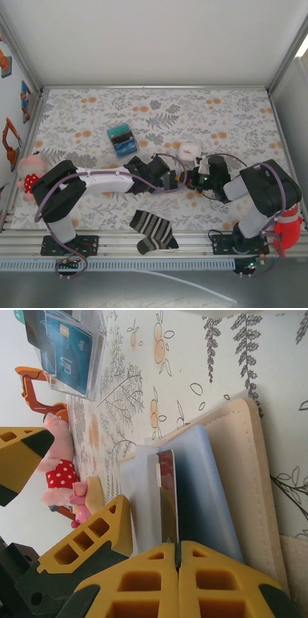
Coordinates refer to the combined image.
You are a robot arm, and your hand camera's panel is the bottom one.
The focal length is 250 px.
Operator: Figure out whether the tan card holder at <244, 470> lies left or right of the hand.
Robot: Right for the tan card holder at <244, 470>.
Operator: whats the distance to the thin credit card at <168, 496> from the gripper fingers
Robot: That's about 0.023 m.
